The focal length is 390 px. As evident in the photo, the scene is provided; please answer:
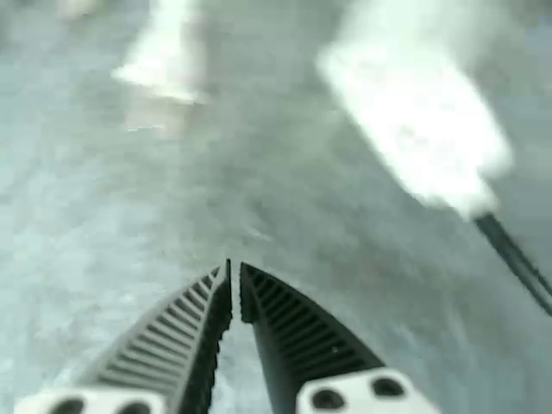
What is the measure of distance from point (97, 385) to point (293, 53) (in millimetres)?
93

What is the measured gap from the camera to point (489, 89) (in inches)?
4.18

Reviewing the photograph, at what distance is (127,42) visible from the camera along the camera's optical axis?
0.115 m

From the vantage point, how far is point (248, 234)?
0.124 meters

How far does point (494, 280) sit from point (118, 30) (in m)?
0.133

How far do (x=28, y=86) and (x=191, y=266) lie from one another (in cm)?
7.5

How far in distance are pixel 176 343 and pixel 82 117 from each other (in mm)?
77

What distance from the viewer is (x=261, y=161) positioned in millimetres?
118

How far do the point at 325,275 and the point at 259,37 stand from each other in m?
0.073

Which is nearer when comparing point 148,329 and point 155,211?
point 148,329

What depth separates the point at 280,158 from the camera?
117mm

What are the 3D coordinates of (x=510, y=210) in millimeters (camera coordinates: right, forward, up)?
(69, 113, -2)

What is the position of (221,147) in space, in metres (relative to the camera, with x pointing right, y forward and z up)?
(-0.014, 0.118, 0.017)

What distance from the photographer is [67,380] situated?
0.472 ft

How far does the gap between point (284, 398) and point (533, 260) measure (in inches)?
3.38

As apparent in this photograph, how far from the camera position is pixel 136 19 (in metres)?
0.113

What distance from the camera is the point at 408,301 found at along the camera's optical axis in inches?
4.79

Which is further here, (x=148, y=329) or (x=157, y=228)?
(x=157, y=228)

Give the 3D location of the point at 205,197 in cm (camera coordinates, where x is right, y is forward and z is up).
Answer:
(-2.0, 12.3, 0.2)

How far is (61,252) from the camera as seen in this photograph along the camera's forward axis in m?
0.134
